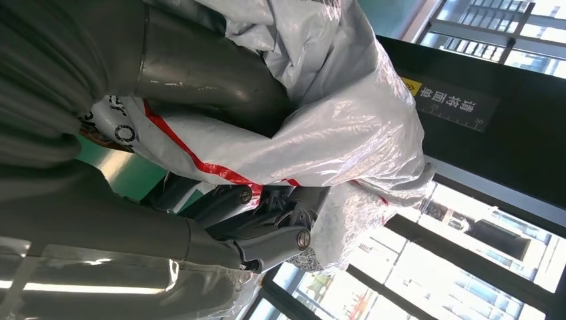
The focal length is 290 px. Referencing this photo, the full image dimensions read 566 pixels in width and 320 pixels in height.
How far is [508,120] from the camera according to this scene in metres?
0.305

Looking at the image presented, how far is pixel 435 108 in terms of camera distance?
335mm

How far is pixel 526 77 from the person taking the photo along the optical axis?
318mm

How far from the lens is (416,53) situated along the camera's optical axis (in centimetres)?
37.2

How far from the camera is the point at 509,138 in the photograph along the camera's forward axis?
297 mm

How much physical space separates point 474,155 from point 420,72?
0.408 feet

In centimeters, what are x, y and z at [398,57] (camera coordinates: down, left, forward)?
(-14.0, -15.4, 37.7)

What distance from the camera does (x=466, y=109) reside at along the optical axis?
324 millimetres

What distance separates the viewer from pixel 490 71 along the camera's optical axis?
1.094ft

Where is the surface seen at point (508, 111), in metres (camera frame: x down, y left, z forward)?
(-0.057, -0.246, 0.309)

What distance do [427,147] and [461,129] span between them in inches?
1.62

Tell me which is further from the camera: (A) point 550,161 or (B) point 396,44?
(B) point 396,44

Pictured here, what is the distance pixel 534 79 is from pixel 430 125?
0.119m

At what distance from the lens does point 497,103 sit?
315mm

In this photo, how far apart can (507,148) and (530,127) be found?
0.110 feet

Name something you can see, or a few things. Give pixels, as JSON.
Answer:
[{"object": "package", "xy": [320, 127]}]
